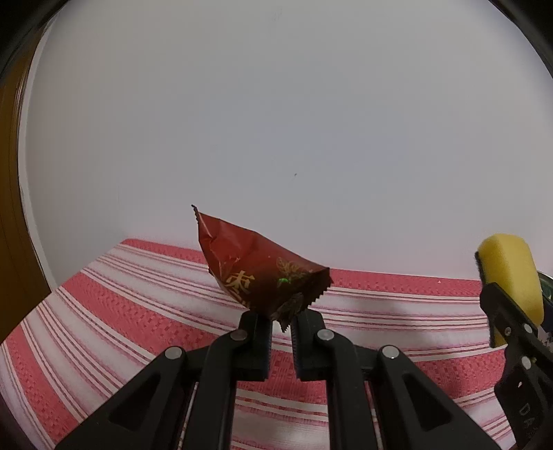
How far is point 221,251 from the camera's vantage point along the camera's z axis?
0.277 ft

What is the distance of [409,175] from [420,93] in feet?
0.375

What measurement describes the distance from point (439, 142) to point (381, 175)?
10.0 cm

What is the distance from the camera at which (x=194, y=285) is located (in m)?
0.266

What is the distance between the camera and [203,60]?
200mm

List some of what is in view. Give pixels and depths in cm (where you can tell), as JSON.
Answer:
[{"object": "table", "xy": [138, 312]}, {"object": "dark red snack packet", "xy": [256, 268], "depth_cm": 7.9}]

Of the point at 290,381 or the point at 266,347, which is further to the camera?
the point at 290,381

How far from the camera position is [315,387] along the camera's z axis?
0.148 m

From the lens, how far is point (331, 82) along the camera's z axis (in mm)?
199

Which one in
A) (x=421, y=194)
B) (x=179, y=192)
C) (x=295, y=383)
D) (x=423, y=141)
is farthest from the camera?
(x=179, y=192)

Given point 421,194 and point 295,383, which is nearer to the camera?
point 295,383

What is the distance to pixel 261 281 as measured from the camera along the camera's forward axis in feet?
0.252

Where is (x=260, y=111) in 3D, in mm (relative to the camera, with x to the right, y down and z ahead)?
(-20, -154, 230)

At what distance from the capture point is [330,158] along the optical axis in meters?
0.246

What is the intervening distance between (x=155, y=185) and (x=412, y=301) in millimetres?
433

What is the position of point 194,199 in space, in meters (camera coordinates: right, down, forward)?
(-0.127, -0.058, 0.307)

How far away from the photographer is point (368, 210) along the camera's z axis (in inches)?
10.49

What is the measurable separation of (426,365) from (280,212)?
0.873ft
